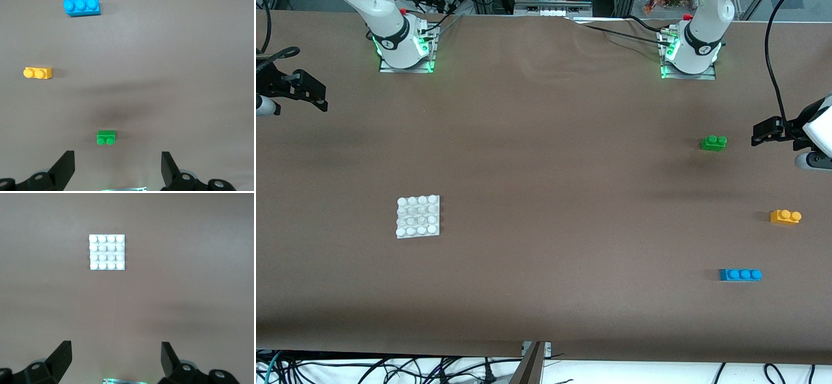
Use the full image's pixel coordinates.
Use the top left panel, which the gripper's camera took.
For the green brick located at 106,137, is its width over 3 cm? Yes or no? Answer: yes
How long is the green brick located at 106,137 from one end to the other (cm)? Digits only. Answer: 6.6
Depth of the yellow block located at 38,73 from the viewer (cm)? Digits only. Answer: 45.4
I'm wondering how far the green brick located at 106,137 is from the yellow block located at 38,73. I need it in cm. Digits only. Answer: 30.2
